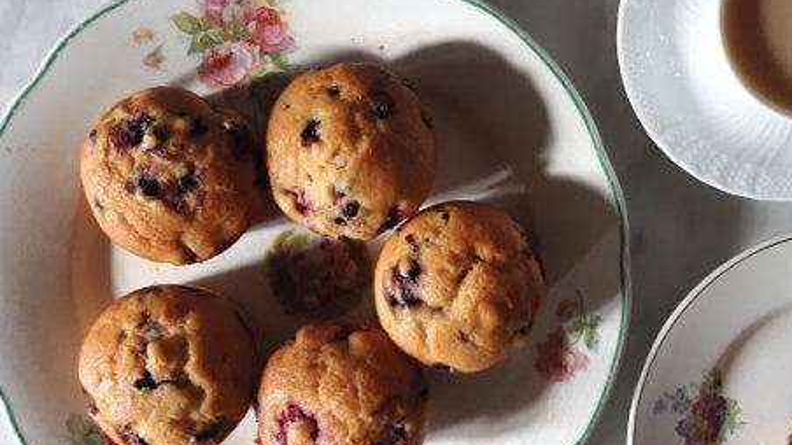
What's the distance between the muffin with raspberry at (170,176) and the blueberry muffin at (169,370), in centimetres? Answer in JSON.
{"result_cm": 8}
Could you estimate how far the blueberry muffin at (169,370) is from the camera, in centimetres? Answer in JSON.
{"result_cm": 67}
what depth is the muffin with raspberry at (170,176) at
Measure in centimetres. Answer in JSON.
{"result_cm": 67}
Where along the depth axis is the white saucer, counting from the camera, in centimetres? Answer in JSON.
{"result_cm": 70}
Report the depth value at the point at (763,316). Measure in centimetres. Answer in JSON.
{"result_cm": 72}
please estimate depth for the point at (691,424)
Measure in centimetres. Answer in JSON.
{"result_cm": 73}
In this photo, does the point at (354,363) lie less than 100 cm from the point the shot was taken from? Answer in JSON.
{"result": true}
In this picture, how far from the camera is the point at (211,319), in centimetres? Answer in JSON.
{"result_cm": 69}
